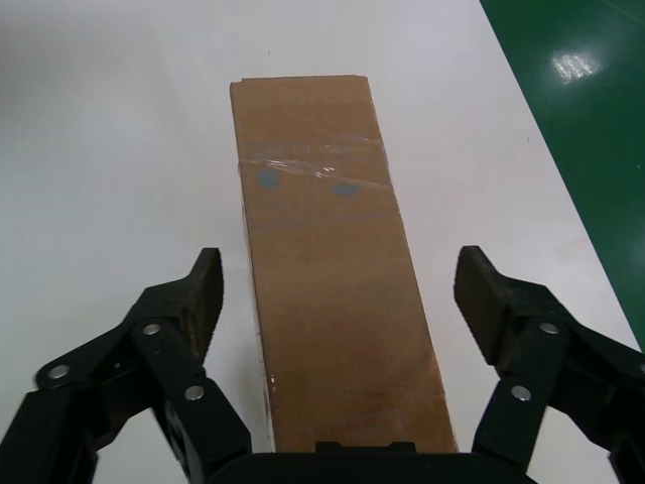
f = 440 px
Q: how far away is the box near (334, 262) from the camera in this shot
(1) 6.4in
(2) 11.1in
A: (1)
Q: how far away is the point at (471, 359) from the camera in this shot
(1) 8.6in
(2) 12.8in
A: (2)
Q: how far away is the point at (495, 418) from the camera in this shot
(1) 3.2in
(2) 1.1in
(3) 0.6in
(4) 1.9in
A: (1)
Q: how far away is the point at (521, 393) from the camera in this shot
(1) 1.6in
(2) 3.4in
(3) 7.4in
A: (2)
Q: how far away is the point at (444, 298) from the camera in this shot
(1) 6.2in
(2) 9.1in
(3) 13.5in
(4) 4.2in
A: (3)
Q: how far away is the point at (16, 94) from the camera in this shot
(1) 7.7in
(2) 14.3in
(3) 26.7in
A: (2)
